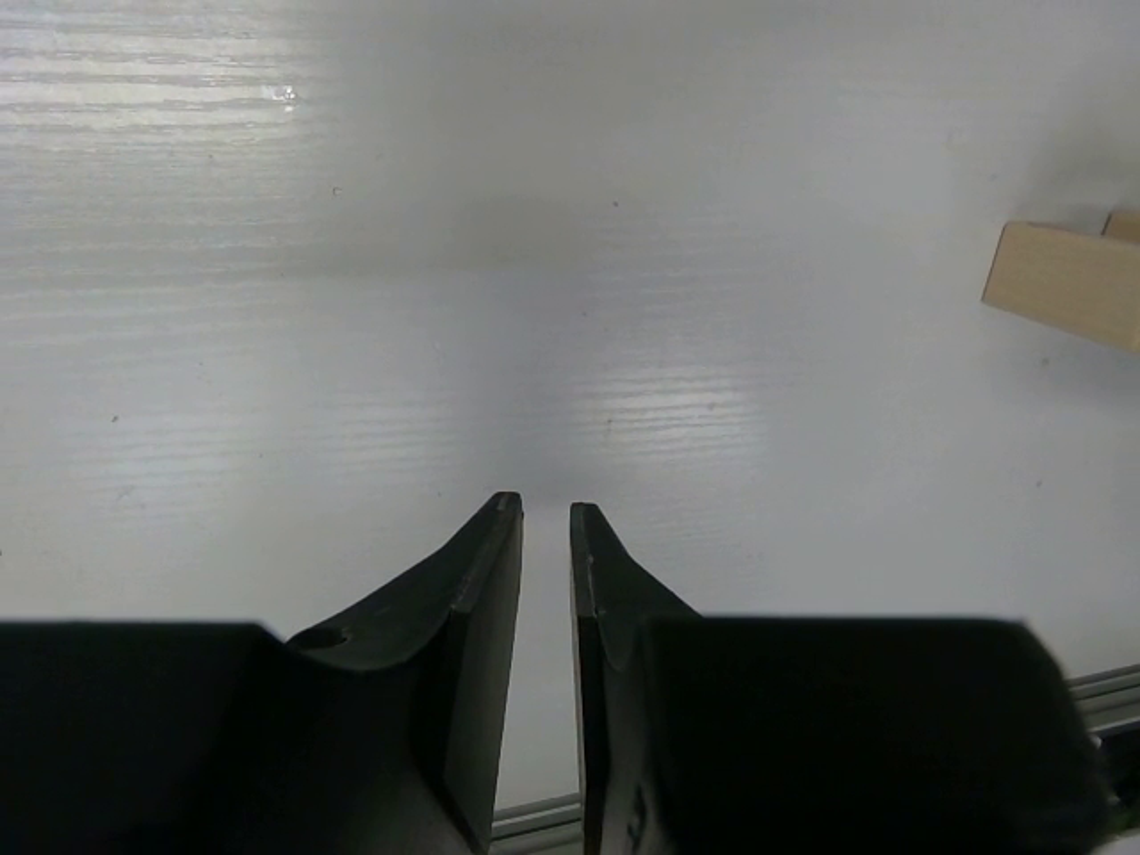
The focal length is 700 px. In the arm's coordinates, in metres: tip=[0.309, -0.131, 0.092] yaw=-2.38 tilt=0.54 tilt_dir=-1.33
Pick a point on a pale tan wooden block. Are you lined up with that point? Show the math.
Pale tan wooden block: pixel (1066, 280)
Going straight down, the gripper lands at: (479, 387)
Error right in the picture ≈ 0.188 m
Error up in the picture ≈ 0.031 m
Picture right, in the arm's axes = (cos(yaw), sin(yaw)) = (cos(-2.38), sin(-2.38)) = (-0.724, -0.690)
Picture up, in the arm's axes = (-sin(yaw), cos(yaw)) = (0.690, -0.724)
Move = error right × picture right + error up × picture up = 0.188 × (-0.724, -0.690) + 0.031 × (0.690, -0.724) = (-0.115, -0.152) m
New position = tip + move = (0.309, -0.131) + (-0.115, -0.152) = (0.194, -0.283) m
Distance to move = √((-0.115)² + (-0.152)²) = 0.191 m
Lined up (within 0.02 m)? 0.191 ≥ 0.02, so no
